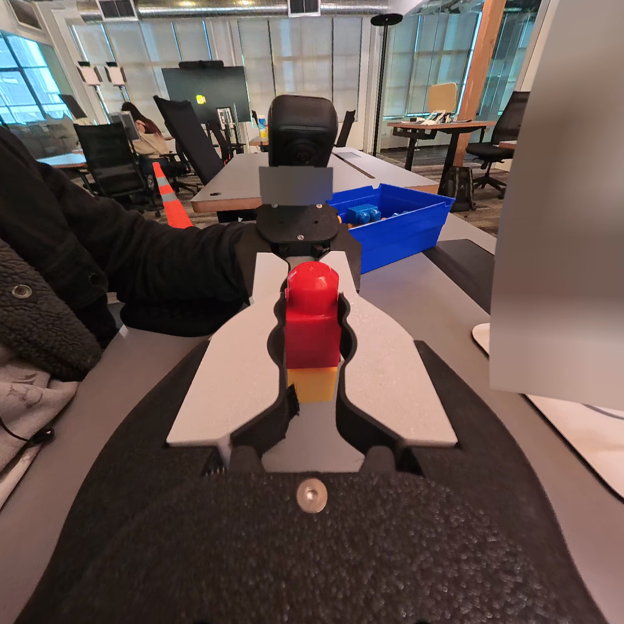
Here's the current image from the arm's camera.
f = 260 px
Operator: The point at <183, 173> — depth? Write numbers in words.
Robot: four hundred four centimetres
Operator: Find the depth of the point at <32, 319>. Write numbers in words.
Robot: twenty-six centimetres
Operator: How far away does the point at <530, 462> sit from the point where this was shot? Write numbers in words.
Robot: twenty-three centimetres
Operator: Along the viewing direction, how far away is the point at <142, 392>? Write numbers in words.
Robot: thirty centimetres
Operator: Which one is more distant from the lens: the point at <498, 47> or the point at <411, 153>?
Robot: the point at <498, 47>
Operator: Give me the direct distance from the point at <498, 47> to the point at <183, 173>. Write numbers in words.
Robot: five hundred eighty-two centimetres
Operator: Please estimate how far the point at <142, 392> lies from the point at <32, 319>. Write numbers in words.
Robot: thirteen centimetres
